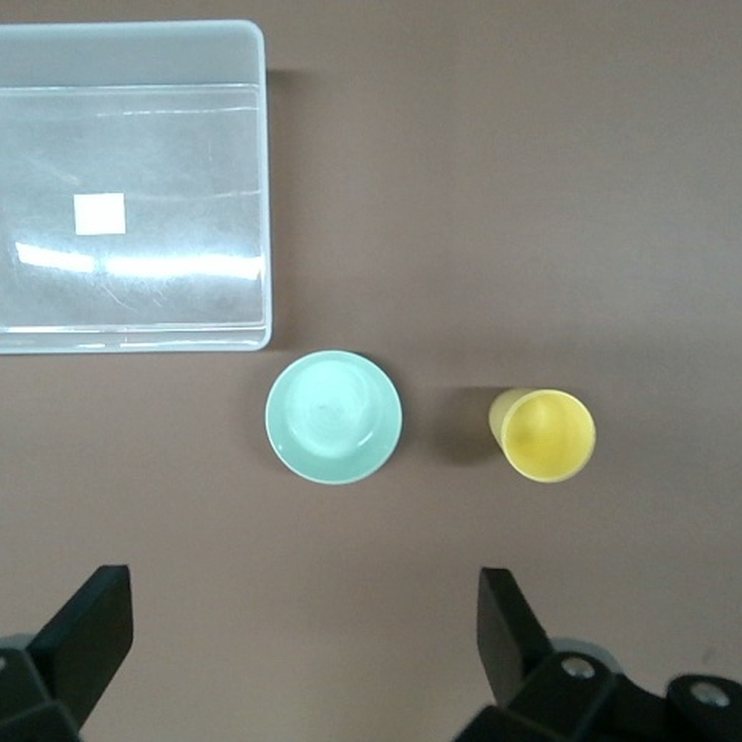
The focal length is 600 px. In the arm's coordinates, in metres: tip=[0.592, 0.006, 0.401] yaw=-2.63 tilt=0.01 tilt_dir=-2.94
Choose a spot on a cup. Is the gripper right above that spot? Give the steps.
Cup: pixel (541, 425)
Going straight down, the gripper lands at: (327, 404)
Gap right in the image ≈ 0.198 m
Gap up in the image ≈ -0.021 m
Image right, in the arm's axes = (cos(yaw), sin(yaw)) = (cos(-2.63), sin(-2.63)) = (-0.872, -0.490)
Image up, in the arm's axes = (-sin(yaw), cos(yaw)) = (0.490, -0.872)
Move = gap right × image right + gap up × image up = 0.198 × (-0.872, -0.490) + (-0.021) × (0.490, -0.872) = (-0.183, -0.079) m
Goal = tip + move = (0.592, 0.006) + (-0.183, -0.079) = (0.409, -0.073) m
Length of the move = √((-0.183)² + (-0.079)²) = 0.199 m
Lined up (within 0.02 m)? 0.199 ≥ 0.02, so no
